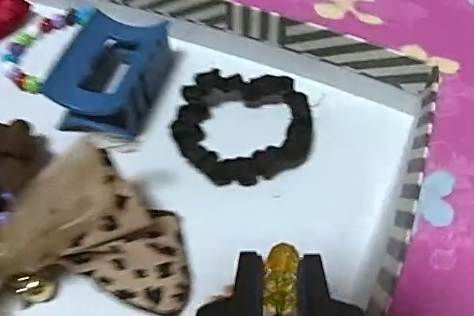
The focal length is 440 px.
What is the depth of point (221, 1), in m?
0.217
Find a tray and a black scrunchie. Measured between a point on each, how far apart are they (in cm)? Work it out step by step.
Tray: pixel (346, 208), depth ~ 19.0 cm
Black scrunchie: pixel (213, 87), depth ~ 21.0 cm
Gap in the image plane ~ 8.2 cm
Depth gap = 21.0 - 19.0 = 2.0 cm
Distance = sqrt(gap in the image plane**2 + depth gap**2) = sqrt(8.2**2 + 2.0**2) = 8.4 cm
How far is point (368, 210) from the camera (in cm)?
19.0
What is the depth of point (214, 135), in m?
0.211
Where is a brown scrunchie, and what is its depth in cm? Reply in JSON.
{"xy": [0, 159], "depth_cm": 17.4}
